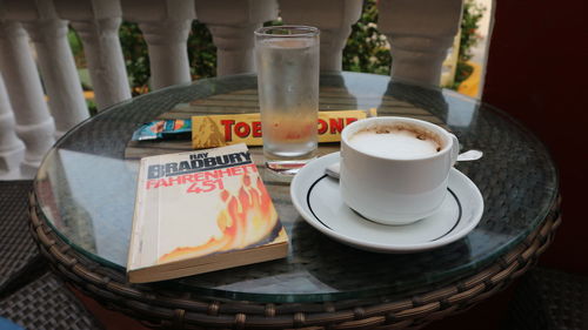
<question>Sanity check: how long is the toblerone package at [253, 127] really? [millimeters]</question>
<answer>193 mm</answer>
<question>What is the length of the glass of water at [288, 93] at its widest or tallest, whichever is longer? [millimeters]</question>
<answer>134 mm</answer>
<question>Quick check: width of the fahrenheit 451 book at [201, 215]? [millimeters]</question>
<answer>112 mm</answer>
<question>How much does the white saucer at [378, 235] measure along its longest side? [millimeters]</question>
<answer>146 mm</answer>
<question>Check whether the width of the toblerone package at [253, 127] is under 20 mm. Answer yes or no.</question>
<answer>no</answer>
<question>width of the white coffee cup at [395, 170]? [millimeters]</question>
<answer>81 mm</answer>
<question>For a two-finger grasp, how wide is the glass of water at [288, 93]? [millimeters]</question>
<answer>56 mm</answer>
